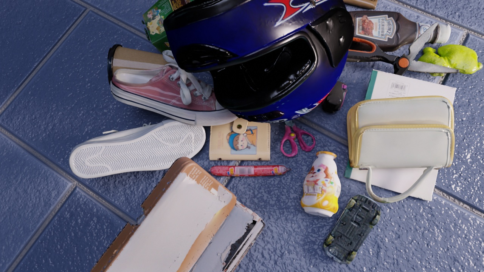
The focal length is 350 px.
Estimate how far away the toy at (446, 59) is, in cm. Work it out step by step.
Edge pixels: (423, 49), (482, 66)
Real size across the view ~ 11.8 cm
Size in the image = sqrt((482 - 423)**2 + (66 - 49)**2) = 61 px
Distance = focal length * real size / size in the image = 350 * 11.8 / 61 = 67.7 cm
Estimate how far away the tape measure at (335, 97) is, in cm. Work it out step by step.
Edge pixels: (345, 84), (326, 112)
Real size across the view ~ 6.3 cm
Size in the image = sqrt((345 - 326)**2 + (112 - 84)**2) = 34 px
Distance = focal length * real size / size in the image = 350 * 6.3 / 34 = 64.9 cm
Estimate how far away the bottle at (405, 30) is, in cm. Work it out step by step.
Edge pixels: (354, 30), (450, 30)
Real size across the view ~ 19.1 cm
Size in the image = 450 - 354 = 96 px
Distance = focal length * real size / size in the image = 350 * 19.1 / 96 = 69.6 cm
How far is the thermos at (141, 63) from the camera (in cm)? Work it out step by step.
Edge pixels: (108, 80), (167, 62)
Real size across the view ~ 12.4 cm
Size in the image = sqrt((167 - 108)**2 + (80 - 62)**2) = 62 px
Distance = focal length * real size / size in the image = 350 * 12.4 / 62 = 70.0 cm
